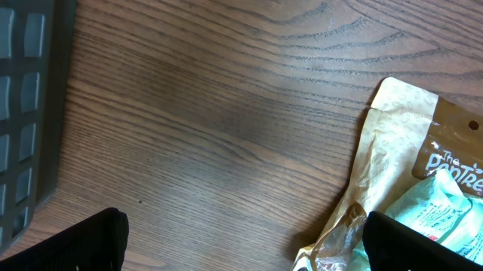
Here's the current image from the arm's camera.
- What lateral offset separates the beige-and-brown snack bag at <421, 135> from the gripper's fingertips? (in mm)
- Around 141mm to the right.
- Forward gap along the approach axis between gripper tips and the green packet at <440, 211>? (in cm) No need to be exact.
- Around 6cm forward.
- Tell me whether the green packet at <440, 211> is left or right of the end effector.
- Confirmed: right.
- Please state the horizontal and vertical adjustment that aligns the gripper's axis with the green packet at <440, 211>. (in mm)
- Go 137mm to the right and 48mm down.
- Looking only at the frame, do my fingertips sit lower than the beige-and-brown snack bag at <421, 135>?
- Yes.
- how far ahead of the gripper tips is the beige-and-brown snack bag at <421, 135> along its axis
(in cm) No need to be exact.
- 10cm ahead.
